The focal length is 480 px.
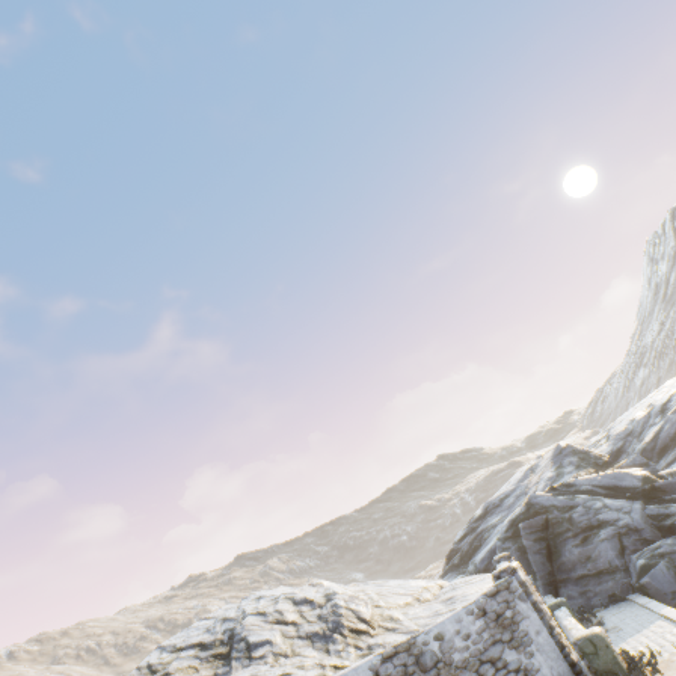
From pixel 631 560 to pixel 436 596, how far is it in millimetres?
8596

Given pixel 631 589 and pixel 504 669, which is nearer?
pixel 504 669

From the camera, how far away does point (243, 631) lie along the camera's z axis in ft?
57.6

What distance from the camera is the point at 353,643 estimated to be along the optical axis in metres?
16.3

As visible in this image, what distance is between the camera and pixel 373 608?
18953 mm

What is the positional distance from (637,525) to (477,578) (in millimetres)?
7409

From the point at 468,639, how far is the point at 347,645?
6653 mm

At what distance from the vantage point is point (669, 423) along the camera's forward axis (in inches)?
1108

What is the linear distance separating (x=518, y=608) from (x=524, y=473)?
20453mm

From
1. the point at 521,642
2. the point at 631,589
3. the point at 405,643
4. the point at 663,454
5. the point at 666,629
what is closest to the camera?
the point at 405,643

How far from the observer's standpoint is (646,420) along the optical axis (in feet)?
101

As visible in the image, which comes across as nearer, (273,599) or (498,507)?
(273,599)

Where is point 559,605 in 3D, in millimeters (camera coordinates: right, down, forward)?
(7607, 9452, 16758)

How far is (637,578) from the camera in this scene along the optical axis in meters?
17.7

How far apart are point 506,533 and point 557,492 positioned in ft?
10.9

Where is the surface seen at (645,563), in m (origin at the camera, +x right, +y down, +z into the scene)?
(10.96, 8.28, 17.74)

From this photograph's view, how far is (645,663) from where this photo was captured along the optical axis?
37.6 ft

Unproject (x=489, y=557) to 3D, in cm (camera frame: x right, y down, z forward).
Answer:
(764, 1144, 2458)

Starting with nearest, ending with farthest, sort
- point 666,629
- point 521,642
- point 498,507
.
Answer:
point 521,642 → point 666,629 → point 498,507

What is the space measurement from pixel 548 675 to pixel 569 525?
1046 centimetres

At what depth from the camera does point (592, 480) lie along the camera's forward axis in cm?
2229

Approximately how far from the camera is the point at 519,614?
11984 millimetres

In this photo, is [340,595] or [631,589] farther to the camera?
[340,595]
